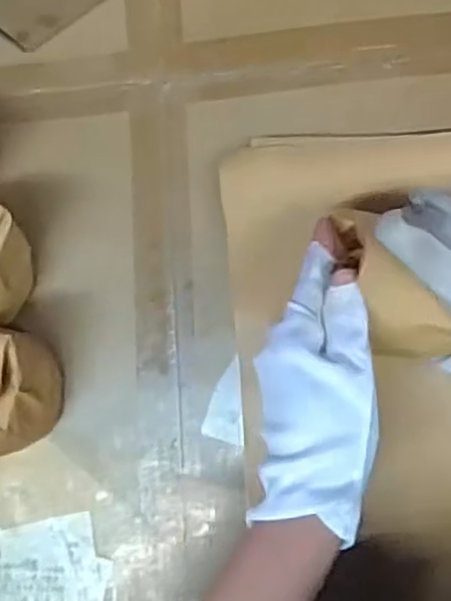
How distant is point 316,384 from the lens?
0.347 m

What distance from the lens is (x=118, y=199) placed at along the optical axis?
1.648ft

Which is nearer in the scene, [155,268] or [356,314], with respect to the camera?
[356,314]

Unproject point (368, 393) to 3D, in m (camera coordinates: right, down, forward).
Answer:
(0.070, 0.044, 0.342)

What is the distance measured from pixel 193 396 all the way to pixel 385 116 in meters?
0.232

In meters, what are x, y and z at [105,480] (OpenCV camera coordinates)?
(-0.078, 0.117, 0.504)

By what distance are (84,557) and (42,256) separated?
0.668 feet

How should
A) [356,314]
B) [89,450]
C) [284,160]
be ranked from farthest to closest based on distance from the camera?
[89,450]
[284,160]
[356,314]

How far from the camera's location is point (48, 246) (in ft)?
1.685

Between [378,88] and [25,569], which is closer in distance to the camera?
[378,88]

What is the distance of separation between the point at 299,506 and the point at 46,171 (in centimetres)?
30.7

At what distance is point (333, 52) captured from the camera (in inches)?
18.59

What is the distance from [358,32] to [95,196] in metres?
0.220

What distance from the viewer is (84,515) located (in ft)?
1.669

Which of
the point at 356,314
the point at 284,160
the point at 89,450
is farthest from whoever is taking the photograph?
the point at 89,450

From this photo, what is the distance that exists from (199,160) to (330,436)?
0.232 m

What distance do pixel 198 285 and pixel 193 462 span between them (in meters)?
0.118

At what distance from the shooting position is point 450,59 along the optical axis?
1.495ft

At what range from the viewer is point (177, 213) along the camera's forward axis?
0.495 metres

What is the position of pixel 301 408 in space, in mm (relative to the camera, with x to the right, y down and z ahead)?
(38, 51, 349)

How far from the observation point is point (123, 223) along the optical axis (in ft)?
1.647

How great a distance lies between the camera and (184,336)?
0.494 metres

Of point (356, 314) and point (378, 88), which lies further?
point (378, 88)
